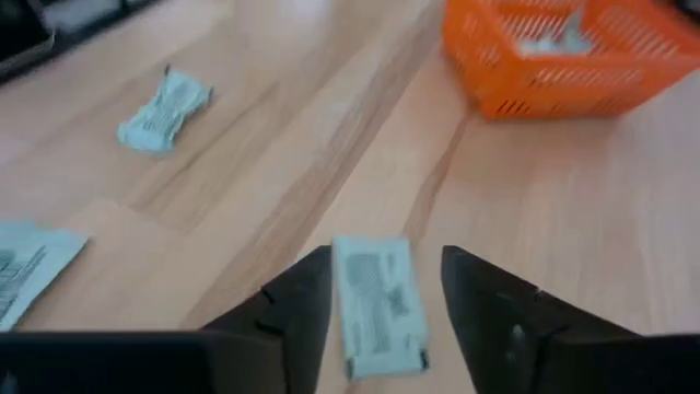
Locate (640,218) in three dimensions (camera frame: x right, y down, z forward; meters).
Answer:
(0.170, 0.011, 0.208)

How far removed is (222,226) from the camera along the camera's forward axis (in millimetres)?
163

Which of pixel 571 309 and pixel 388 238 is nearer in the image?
pixel 571 309

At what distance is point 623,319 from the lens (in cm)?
16.9

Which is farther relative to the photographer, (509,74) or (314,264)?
(509,74)

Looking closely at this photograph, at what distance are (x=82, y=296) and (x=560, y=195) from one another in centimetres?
24.3

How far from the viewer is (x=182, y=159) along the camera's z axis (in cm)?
18.0

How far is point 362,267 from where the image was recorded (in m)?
0.161

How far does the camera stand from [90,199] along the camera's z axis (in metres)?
0.160

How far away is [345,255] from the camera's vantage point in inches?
6.44

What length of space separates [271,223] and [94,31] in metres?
0.179

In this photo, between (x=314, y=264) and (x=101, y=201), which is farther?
(x=101, y=201)

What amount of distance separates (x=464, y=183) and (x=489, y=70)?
2.80 inches

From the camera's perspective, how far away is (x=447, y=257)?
102 millimetres

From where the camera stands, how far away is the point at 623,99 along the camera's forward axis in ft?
0.791

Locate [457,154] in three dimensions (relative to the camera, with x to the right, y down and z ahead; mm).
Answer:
(63, -27, 213)

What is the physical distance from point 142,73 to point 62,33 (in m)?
0.049
